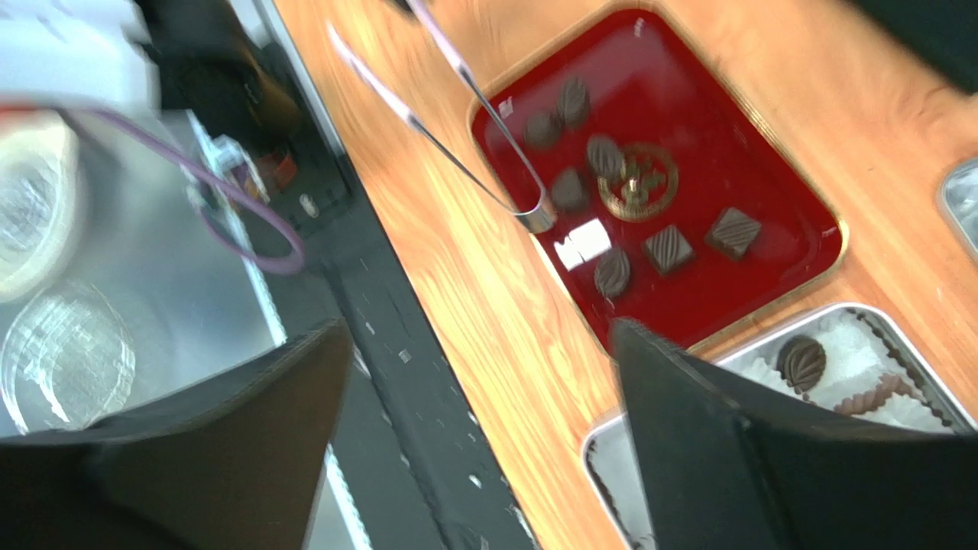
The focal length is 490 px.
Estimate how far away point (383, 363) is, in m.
0.387
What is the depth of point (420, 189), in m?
0.406
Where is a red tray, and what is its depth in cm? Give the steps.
Pixel: (663, 105)
Edge pixels: (565, 39), (744, 318)
Apparent size = √((744 − 565)² + (318 − 39)²) = 331 px
Actual size ≈ 24.3 cm
Depth = focal length × actual size ÷ apparent size = 490 × 24.3 ÷ 331 = 36.0 cm
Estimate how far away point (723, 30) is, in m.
0.355
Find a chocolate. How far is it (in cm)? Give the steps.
Pixel: (667, 247)
Edge pixels: (651, 261), (685, 239)
Apparent size = √((685 − 651)² + (261 − 239)²) = 40 px
Actual size ≈ 2.6 cm
Depth = focal length × actual size ÷ apparent size = 490 × 2.6 ÷ 40 = 31.9 cm
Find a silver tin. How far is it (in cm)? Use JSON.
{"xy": [942, 399], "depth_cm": 25.2}
